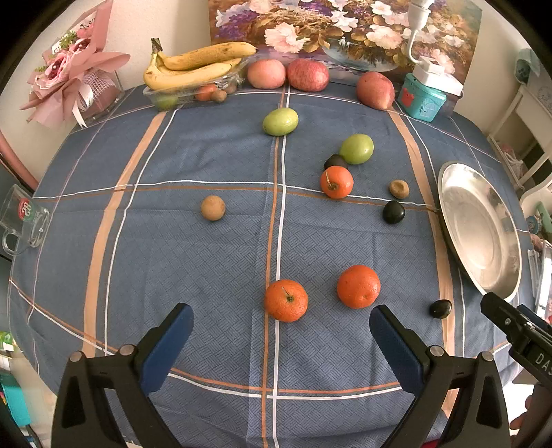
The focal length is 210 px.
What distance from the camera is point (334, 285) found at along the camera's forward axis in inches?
7.81

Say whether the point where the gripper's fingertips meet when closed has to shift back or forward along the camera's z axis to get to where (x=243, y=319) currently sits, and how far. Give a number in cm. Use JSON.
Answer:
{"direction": "forward", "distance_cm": 5.4}

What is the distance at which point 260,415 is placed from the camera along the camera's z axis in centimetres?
14.7

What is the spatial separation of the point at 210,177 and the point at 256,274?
5.24 inches

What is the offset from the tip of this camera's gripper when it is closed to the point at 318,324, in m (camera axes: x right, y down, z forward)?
(0.037, 0.042, 0.053)

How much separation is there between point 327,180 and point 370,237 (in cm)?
7.7

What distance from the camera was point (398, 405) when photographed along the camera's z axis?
0.147 meters

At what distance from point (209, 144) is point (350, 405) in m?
0.356

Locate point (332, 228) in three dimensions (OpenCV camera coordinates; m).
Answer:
(0.057, -0.013, 0.221)

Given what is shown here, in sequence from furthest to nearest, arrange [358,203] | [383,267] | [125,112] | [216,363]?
1. [125,112]
2. [358,203]
3. [383,267]
4. [216,363]

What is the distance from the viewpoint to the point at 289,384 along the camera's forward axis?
16.1 cm

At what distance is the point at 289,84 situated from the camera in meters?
0.339

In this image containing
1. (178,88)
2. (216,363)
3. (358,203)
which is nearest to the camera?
(216,363)

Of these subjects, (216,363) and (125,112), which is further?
(125,112)

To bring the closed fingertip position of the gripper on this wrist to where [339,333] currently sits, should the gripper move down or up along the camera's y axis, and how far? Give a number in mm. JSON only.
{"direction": "down", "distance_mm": 51}

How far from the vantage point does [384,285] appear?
19.9cm

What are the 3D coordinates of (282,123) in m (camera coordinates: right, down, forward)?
(0.005, -0.156, 0.250)

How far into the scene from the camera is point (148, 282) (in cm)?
19.3

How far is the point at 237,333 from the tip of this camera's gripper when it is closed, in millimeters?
78

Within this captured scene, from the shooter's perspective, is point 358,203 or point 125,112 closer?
point 358,203

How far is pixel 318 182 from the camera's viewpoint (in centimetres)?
24.2

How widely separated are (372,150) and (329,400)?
0.291 meters

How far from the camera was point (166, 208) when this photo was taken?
0.225 meters

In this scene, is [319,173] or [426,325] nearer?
[426,325]

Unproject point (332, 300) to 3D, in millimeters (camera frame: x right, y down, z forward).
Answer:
(51, 56, 193)

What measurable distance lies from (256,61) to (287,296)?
0.408m

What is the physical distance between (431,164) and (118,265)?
18.30 inches
